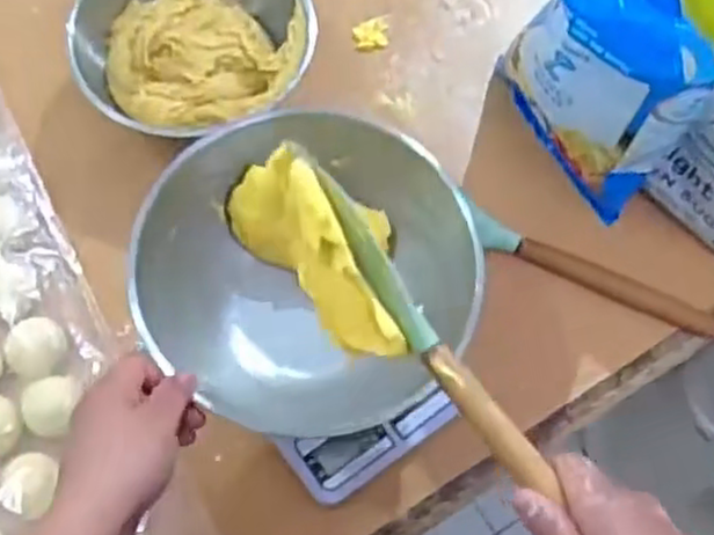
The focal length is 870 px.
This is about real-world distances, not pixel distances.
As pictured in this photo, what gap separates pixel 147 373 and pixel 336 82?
34.3cm

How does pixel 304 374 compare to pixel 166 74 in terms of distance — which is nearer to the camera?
pixel 304 374

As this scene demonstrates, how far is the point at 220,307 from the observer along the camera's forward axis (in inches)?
23.86

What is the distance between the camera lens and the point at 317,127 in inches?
23.74

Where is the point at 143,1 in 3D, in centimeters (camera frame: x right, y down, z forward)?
(-17.9, -22.3, 72.2)

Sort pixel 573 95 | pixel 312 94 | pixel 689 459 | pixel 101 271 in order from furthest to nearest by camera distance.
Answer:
pixel 689 459 → pixel 312 94 → pixel 101 271 → pixel 573 95

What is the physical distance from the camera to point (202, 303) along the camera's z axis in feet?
1.966

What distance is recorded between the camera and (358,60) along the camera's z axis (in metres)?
0.756

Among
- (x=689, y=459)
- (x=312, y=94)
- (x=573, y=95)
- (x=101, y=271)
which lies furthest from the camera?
(x=689, y=459)

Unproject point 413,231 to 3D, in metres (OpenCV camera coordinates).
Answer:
(0.039, -0.026, 0.615)

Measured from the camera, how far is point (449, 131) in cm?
73.6

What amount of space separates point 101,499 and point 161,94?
1.185ft

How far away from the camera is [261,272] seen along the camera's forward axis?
62.1 centimetres

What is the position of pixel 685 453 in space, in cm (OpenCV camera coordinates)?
(45.3, 25.7, 122.6)

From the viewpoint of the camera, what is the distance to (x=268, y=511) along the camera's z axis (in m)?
0.588

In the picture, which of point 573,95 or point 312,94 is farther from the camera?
point 312,94

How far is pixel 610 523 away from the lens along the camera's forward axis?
1.374 feet

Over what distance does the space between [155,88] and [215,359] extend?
0.228 metres

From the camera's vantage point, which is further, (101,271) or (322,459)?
(101,271)

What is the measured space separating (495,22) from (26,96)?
0.406m

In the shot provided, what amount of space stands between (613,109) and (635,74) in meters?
0.053

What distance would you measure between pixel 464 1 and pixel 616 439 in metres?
0.769

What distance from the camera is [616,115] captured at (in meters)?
0.569
